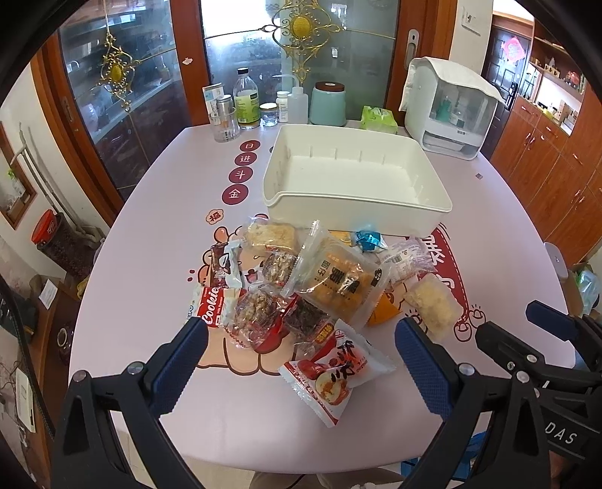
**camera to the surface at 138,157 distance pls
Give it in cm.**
87.8 centimetres.

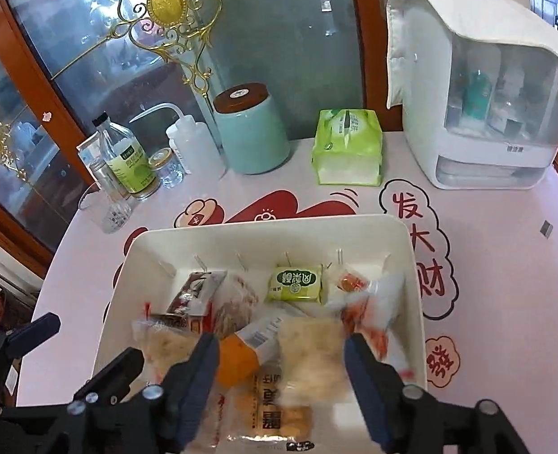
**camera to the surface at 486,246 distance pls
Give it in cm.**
29.4 centimetres.

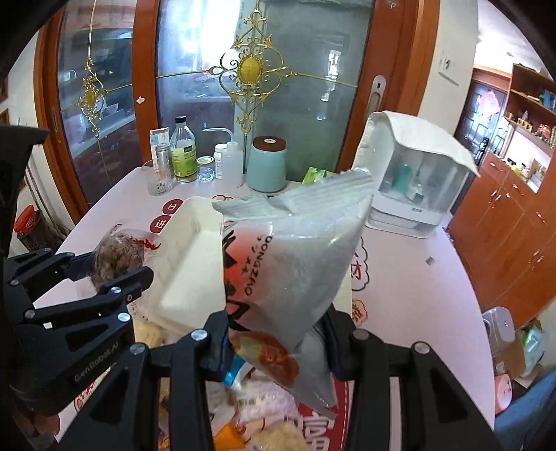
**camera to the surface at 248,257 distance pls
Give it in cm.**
6.9 centimetres.

